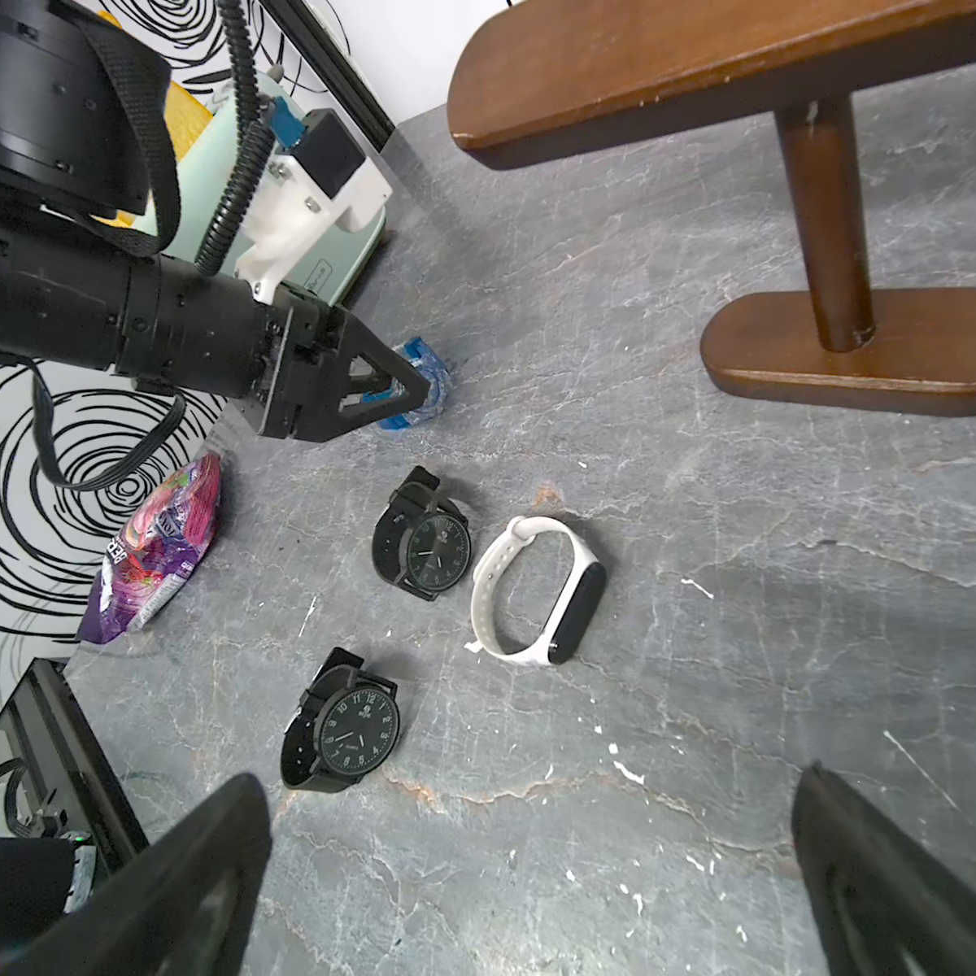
Query: i'm wondering: would 9.8 cm forward leave the fingertips short of the dark brown wooden stand at 912,350? Format: JSON
Result: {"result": true}
Query: robot gripper, avoid the dark brown wooden stand at 912,350: which vertical image direction? Format: JSON
Result: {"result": "down"}
Query: Getting the dark brown wooden stand at 912,350 to the black watch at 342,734 means moving it which way on screen, right or left? Format: JSON
Result: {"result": "left"}
Query: To put the dark brown wooden stand at 912,350 at the black watch, which way in the frame must it move? Answer with up or down. Format: JSON
Result: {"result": "down"}
